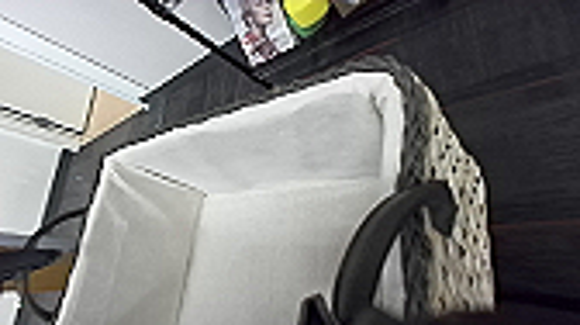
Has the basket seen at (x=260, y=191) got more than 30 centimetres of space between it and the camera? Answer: yes
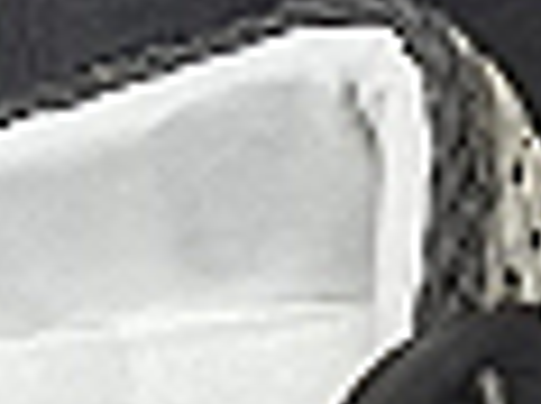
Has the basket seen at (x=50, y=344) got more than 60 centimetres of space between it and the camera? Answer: no
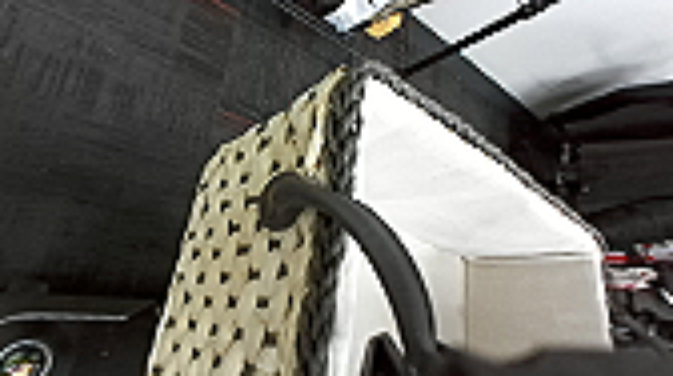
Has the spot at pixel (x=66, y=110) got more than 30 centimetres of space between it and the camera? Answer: yes
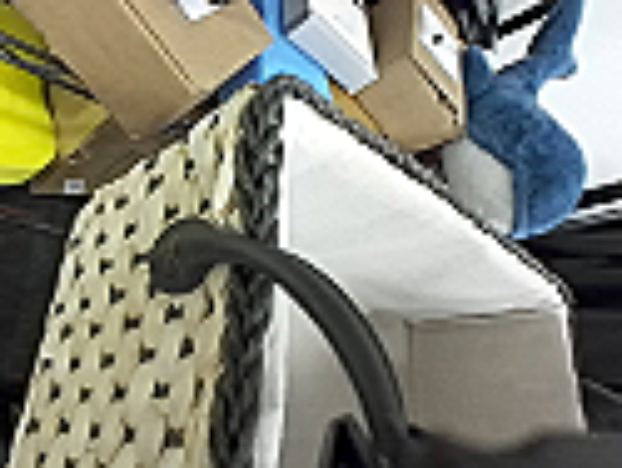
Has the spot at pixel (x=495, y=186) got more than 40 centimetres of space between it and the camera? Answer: yes
